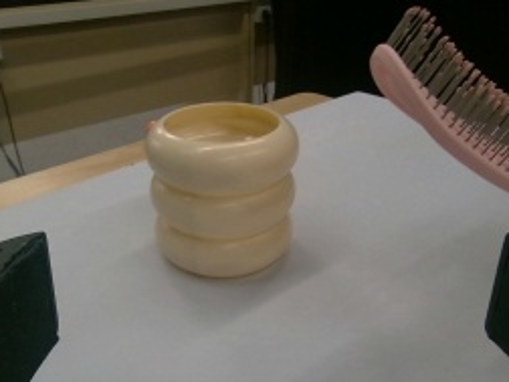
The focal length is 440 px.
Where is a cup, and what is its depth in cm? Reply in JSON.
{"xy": [223, 186], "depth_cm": 26.6}
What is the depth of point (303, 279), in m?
0.31
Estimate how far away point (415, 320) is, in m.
0.28
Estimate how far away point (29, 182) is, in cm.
48.8
